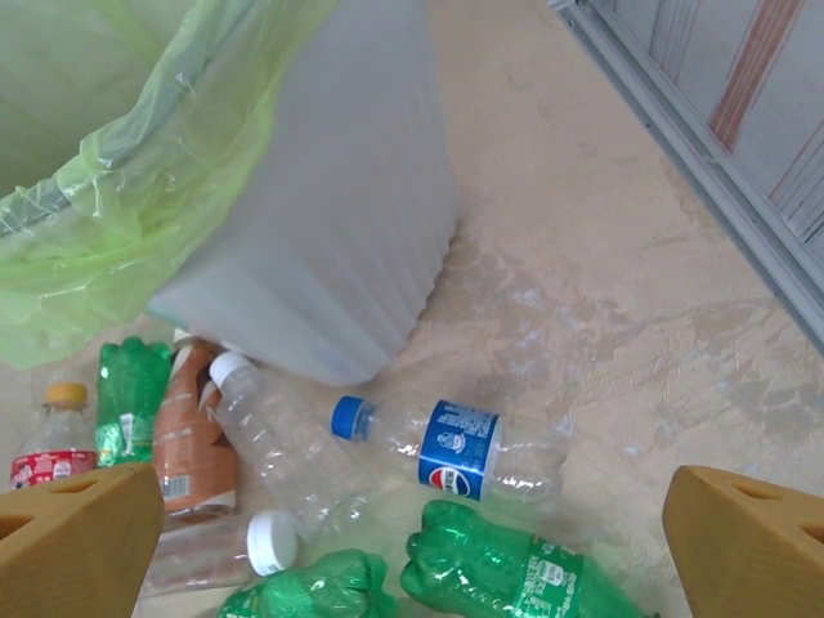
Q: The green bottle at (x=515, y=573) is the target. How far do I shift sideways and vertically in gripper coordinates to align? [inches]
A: right 2.3 in, then down 7.4 in
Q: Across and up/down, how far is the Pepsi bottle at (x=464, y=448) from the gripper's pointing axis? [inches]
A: right 1.2 in, then down 5.8 in
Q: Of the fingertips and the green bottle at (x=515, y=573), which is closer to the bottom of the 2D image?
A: the green bottle at (x=515, y=573)
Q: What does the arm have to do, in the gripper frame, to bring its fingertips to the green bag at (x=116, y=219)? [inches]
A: left 2.9 in, then up 1.4 in, then forward 2.0 in
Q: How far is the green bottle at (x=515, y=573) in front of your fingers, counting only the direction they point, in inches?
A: about 4.6 in
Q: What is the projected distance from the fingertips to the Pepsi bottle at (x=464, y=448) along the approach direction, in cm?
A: about 17.3 cm
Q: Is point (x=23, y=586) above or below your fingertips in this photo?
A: below
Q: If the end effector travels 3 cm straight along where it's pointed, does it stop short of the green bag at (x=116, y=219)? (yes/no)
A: yes
